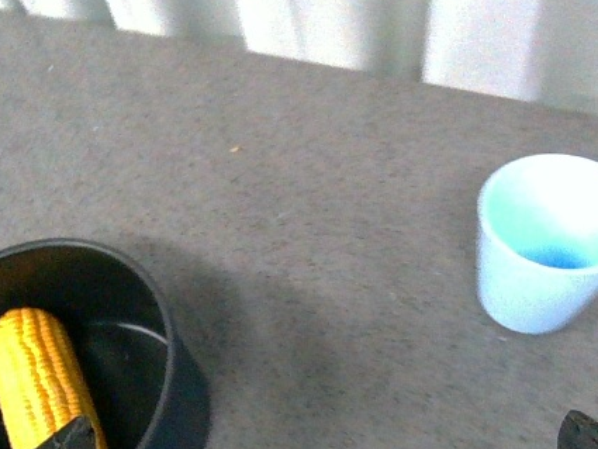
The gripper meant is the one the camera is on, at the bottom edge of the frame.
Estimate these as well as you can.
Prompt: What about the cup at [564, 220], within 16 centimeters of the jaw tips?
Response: No

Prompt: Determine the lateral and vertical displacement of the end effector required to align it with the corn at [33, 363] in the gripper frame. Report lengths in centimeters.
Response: 14.6 centimeters left / 11.5 centimeters down

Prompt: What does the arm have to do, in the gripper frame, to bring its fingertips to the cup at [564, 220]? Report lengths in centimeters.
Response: 15.2 centimeters right / 4.6 centimeters down / 21.9 centimeters forward

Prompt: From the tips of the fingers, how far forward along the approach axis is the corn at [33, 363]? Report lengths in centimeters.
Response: 17.6 centimeters

